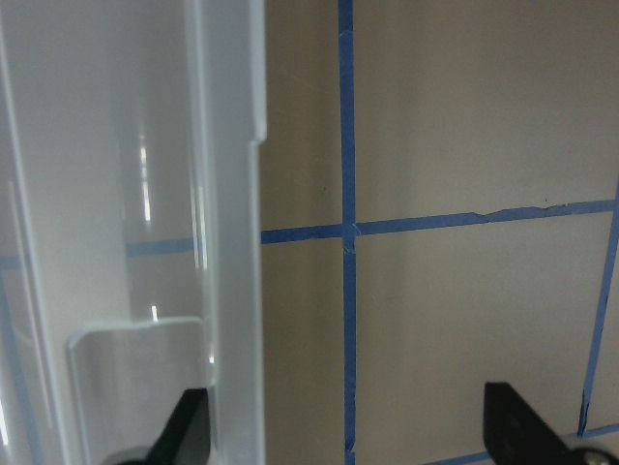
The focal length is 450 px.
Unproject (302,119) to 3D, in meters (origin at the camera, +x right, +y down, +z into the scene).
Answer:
(-0.009, -0.076, 0.308)

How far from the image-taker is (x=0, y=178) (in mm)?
280

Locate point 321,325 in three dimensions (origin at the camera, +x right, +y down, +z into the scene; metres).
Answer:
(0.005, 0.077, 0.355)

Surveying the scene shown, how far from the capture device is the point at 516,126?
0.342 m

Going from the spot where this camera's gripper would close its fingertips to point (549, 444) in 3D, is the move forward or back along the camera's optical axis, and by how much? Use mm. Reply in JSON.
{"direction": "back", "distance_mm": 49}

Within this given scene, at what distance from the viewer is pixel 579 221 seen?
1.239ft

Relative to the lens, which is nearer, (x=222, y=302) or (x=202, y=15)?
(x=202, y=15)

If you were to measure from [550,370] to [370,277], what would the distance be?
21.1 centimetres

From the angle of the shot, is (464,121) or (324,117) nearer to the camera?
(324,117)

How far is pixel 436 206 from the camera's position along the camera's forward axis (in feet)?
1.138

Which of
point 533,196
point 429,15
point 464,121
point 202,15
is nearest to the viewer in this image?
point 202,15

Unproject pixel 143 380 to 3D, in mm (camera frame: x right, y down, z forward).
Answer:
(-130, 114, 337)

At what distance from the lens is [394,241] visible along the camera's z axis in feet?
1.140

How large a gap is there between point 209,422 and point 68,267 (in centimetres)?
21.1

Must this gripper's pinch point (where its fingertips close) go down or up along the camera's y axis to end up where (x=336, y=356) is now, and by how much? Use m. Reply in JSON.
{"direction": "down", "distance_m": 0.043}

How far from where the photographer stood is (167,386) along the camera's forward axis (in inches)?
13.48

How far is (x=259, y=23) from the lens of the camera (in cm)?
28.6

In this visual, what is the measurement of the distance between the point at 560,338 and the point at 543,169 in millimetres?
163

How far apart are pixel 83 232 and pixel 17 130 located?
2.90 inches

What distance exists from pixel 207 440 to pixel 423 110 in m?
0.263

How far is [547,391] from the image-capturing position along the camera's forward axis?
0.424 meters

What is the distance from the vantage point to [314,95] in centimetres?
30.5

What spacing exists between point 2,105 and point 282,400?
0.288 m

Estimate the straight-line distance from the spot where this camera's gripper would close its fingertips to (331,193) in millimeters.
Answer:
188

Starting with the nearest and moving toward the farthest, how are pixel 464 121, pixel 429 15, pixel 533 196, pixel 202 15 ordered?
1. pixel 202 15
2. pixel 429 15
3. pixel 464 121
4. pixel 533 196

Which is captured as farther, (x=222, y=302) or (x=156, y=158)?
(x=222, y=302)

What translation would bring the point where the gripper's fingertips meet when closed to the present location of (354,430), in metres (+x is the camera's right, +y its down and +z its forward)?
(0.023, 0.116, 0.231)
